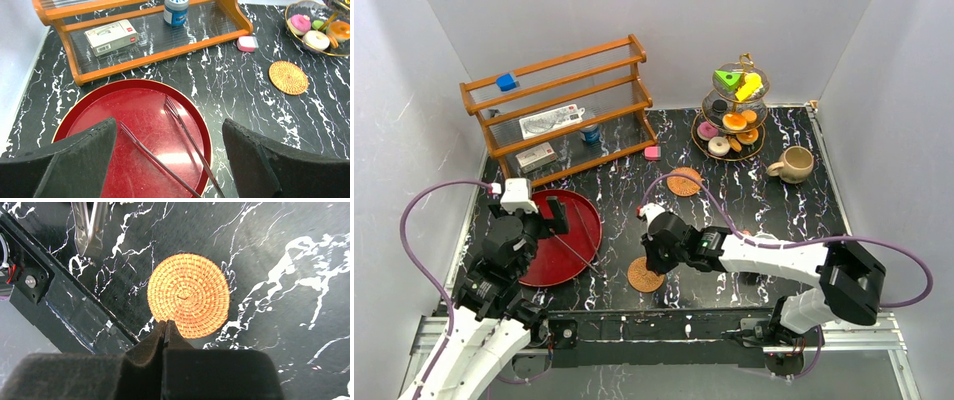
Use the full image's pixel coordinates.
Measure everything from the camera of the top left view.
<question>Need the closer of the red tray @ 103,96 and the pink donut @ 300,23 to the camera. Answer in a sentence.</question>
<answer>Of the red tray @ 103,96 and the pink donut @ 300,23, the lower depth value goes to the red tray.</answer>
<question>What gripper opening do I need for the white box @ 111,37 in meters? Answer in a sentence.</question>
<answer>Measured across, the white box @ 111,37 comes to 0.062 m.</answer>
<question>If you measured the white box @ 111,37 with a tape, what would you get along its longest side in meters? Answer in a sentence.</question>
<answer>Lengthwise, the white box @ 111,37 comes in at around 0.110 m.</answer>
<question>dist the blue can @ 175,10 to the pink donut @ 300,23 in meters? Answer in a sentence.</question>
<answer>The estimated distance from the pink donut @ 300,23 to the blue can @ 175,10 is 0.386 m.</answer>
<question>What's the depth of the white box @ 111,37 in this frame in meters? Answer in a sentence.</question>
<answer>The camera depth at the white box @ 111,37 is 0.418 m.</answer>
